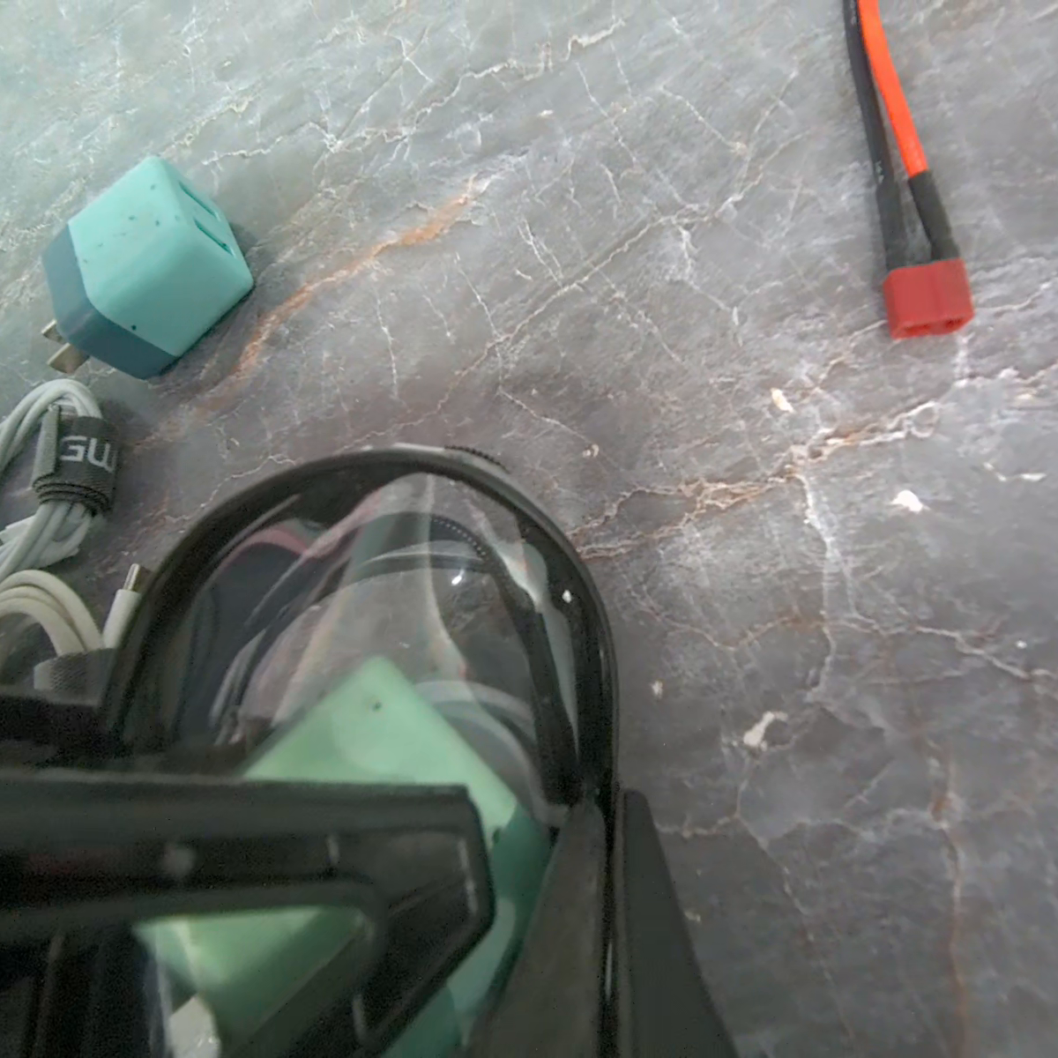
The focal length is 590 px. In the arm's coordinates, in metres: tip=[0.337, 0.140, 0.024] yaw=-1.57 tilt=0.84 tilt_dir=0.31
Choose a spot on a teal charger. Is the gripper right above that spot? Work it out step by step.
Teal charger: pixel (146, 270)
Where the gripper would land: (629, 835)
Error right in the picture ≈ -0.125 m
Error up in the picture ≈ 0.124 m
Picture right, in the arm's axes = (cos(yaw), sin(yaw)) = (cos(-1.57), sin(-1.57)) = (0.001, -1.000)
Picture up, in the arm's axes = (-sin(yaw), cos(yaw)) = (1.000, 0.001)
Move = error right × picture right + error up × picture up = -0.125 × (0.001, -1.000) + 0.124 × (1.000, 0.001) = (0.124, 0.125) m
New position = tip + move = (0.337, 0.140) + (0.124, 0.125) = (0.461, 0.265) m
Length of the move = √(0.124² + 0.125²) = 0.176 m
Lined up (within 0.02 m)? 0.176 ≥ 0.02, so no
